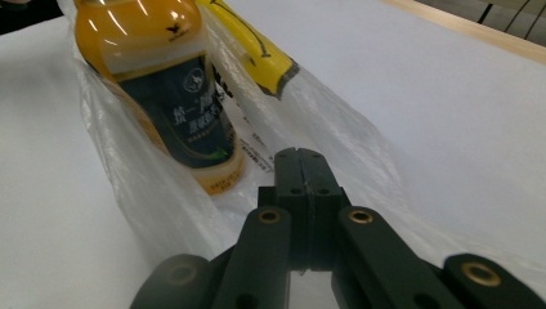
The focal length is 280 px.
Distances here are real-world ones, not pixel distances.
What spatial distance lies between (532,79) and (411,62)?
0.338ft

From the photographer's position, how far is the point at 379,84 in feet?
0.898

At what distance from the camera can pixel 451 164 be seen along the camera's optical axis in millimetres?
209

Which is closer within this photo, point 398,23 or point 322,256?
point 322,256

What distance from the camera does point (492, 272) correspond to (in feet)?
0.182

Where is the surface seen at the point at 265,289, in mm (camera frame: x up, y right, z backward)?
(-24, -1, -50)

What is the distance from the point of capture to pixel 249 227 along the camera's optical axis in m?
0.068

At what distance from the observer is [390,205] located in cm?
19.2

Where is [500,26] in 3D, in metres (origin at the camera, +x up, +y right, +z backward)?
(0.558, 0.989, -1.202)

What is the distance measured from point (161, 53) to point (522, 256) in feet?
0.742

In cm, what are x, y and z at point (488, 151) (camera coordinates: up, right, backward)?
(0.3, 16.6, -21.2)

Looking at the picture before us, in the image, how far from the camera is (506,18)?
117.3 centimetres

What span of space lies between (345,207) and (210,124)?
10.9 centimetres

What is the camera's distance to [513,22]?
1159 mm

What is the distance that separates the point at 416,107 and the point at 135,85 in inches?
8.94

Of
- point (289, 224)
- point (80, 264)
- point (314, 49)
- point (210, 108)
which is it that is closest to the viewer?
point (289, 224)

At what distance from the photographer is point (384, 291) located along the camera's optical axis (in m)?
0.049

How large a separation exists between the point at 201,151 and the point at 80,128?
7.40 inches

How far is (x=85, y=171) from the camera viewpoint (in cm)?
24.3

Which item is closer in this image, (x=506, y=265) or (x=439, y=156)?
(x=506, y=265)

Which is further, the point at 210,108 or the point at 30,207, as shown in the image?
the point at 30,207

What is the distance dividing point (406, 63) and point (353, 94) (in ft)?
0.242

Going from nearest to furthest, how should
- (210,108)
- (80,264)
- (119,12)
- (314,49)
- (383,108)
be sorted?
(119,12)
(210,108)
(80,264)
(383,108)
(314,49)
